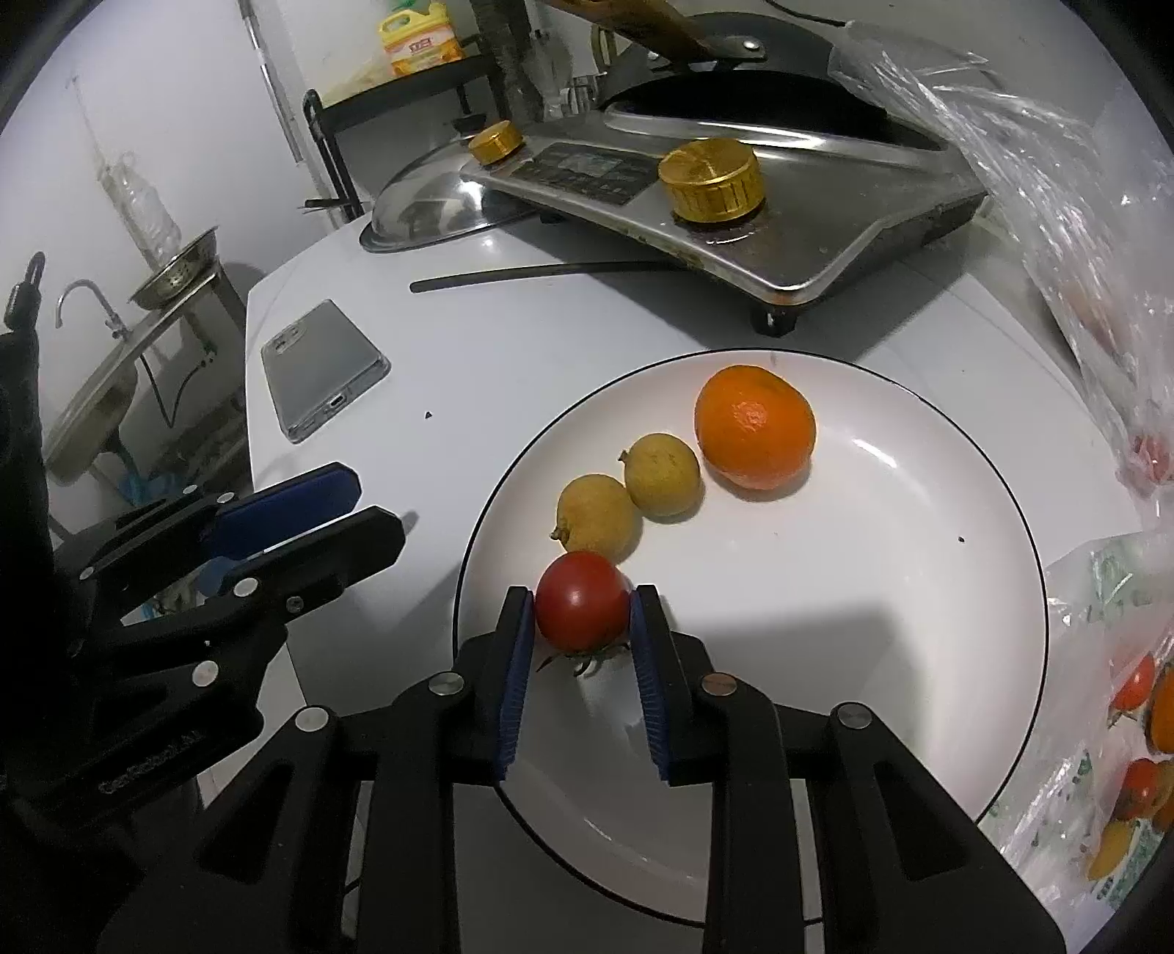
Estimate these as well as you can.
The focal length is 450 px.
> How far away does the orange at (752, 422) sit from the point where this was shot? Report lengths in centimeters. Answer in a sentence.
The scene depth at the orange at (752, 422) is 12.3 centimetres.
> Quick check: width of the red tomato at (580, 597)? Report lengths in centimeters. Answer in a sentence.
A gripper closing on the red tomato at (580, 597) needs an opening of about 2.4 centimetres.
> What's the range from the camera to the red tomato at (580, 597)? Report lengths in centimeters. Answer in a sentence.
The distance from the camera to the red tomato at (580, 597) comes out to 11.1 centimetres.
